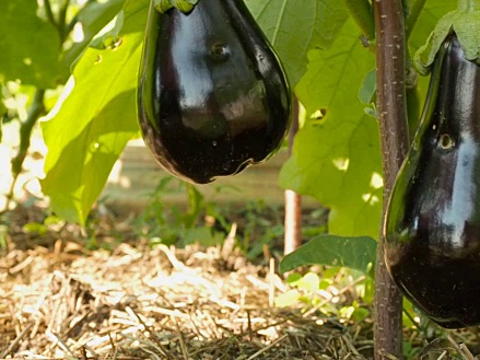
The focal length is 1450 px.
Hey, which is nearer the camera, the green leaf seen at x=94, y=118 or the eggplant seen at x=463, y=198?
the eggplant
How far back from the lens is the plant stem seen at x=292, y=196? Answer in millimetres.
1225mm
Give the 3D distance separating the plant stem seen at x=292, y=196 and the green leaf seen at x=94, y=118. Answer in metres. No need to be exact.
0.27m
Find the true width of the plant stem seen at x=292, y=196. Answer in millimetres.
14mm
